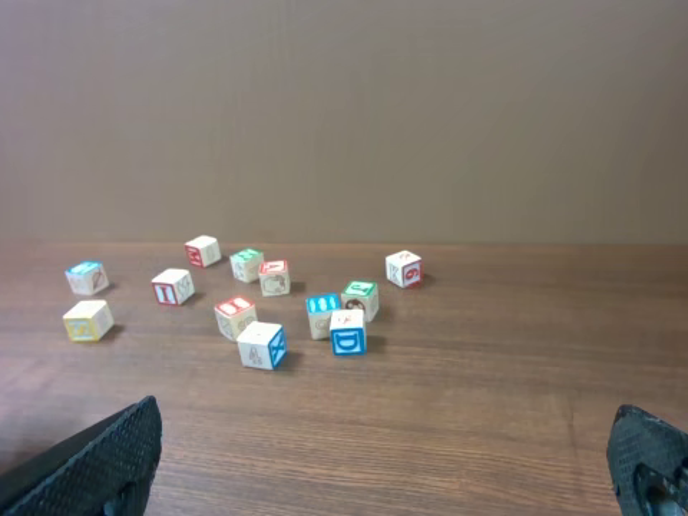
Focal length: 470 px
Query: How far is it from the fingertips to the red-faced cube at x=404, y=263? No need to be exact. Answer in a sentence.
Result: The Euclidean distance from the gripper fingertips to the red-faced cube at x=404, y=263 is 42 cm.
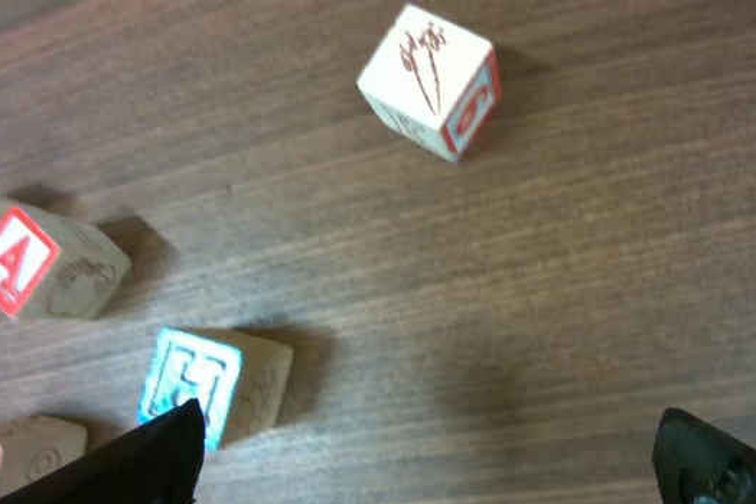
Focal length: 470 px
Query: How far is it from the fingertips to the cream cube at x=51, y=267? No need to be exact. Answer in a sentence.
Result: The Euclidean distance from the gripper fingertips to the cream cube at x=51, y=267 is 15 cm.
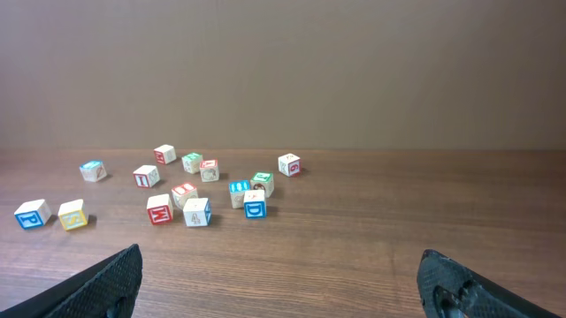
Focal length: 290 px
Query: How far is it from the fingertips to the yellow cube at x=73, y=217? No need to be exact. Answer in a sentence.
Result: The Euclidean distance from the gripper fingertips to the yellow cube at x=73, y=217 is 44 cm.
